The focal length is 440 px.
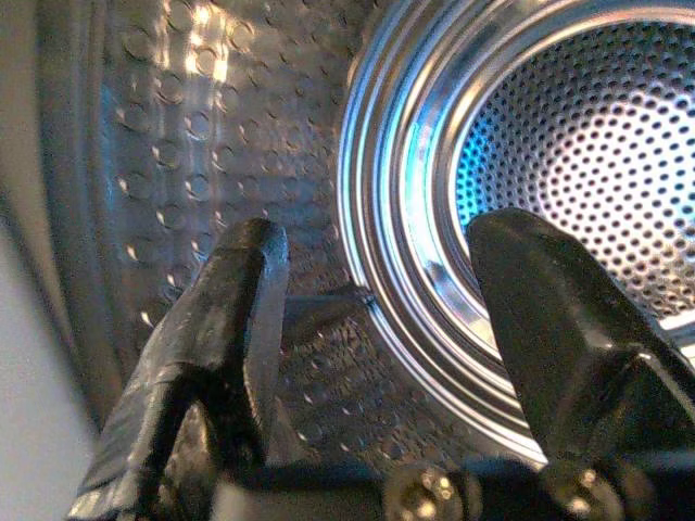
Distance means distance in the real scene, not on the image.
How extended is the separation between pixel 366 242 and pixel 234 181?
0.193m

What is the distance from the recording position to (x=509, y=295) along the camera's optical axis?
8.1cm

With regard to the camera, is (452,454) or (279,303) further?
(452,454)

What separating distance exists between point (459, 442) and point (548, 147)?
35.1cm

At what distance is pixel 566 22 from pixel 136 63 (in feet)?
1.362

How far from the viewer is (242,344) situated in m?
0.060

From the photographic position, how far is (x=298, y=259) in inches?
20.21

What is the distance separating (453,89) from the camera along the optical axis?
52.7 centimetres

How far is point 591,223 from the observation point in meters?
0.495

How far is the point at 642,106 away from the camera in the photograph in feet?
1.480

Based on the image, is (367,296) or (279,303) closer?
(279,303)

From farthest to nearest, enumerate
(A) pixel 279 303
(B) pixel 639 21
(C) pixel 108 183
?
(B) pixel 639 21
(C) pixel 108 183
(A) pixel 279 303

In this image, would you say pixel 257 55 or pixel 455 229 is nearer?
pixel 257 55

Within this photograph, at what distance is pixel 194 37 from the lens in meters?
0.349

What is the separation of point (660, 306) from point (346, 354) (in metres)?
0.339

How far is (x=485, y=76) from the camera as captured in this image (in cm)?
51.5

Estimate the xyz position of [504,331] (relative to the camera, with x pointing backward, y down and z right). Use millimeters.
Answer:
(-84, 15, 30)

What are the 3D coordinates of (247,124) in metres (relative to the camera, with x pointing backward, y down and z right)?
(-0.434, -0.129, -0.100)

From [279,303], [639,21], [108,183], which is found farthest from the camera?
[639,21]

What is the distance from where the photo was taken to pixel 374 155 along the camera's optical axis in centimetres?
54.8

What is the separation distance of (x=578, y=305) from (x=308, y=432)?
1.445 ft

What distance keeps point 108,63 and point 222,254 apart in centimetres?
29.1

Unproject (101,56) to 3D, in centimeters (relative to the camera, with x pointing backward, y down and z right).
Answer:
(-28.8, -13.1, -16.3)
